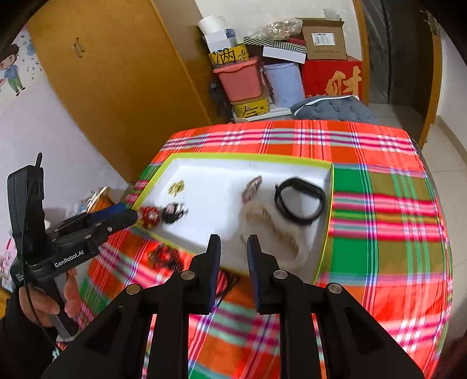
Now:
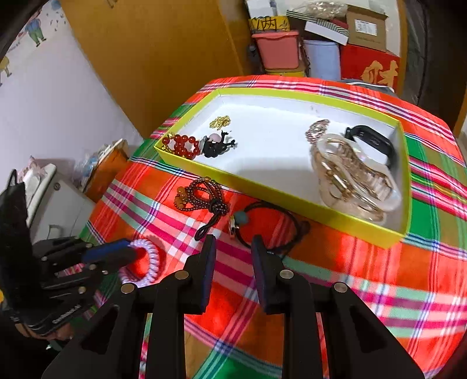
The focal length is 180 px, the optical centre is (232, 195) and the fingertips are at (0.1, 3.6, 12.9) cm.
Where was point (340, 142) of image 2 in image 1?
[259, 209]
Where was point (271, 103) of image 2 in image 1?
[216, 164]
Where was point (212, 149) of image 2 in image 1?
[169, 219]
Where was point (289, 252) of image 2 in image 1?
[224, 297]
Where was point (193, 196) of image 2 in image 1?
[159, 257]
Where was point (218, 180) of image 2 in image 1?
[174, 246]
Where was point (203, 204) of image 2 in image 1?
[165, 265]
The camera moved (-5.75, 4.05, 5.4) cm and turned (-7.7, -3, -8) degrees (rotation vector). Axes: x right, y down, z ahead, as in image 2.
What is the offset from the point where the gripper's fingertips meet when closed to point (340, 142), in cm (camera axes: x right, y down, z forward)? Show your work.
Same point in image 1: (259, 209)
Lens distortion: too large to triangulate
Estimated depth ~ 13.4 cm
Right of the camera ~ 9.6 cm
Down from the camera ~ -4.7 cm
Offset = (right, down, depth) - fingertips = (9.6, -4.7, 13.4) - (0.1, 3.6, 12.9) = (9.5, -8.3, 0.5) cm
Is that point where the fingertips would close? no
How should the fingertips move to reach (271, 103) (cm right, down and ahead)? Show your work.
Same point in image 1: (216, 164)
Lens distortion: too large to triangulate
Estimated depth ~ 23.2 cm
Right of the camera ~ 5.7 cm
Down from the camera ~ -13.4 cm
Offset = (right, down, depth) - fingertips = (5.7, -13.4, 23.2) - (0.1, 3.6, 12.9) = (5.6, -17.0, 10.3) cm
Is that point where the fingertips would close? no
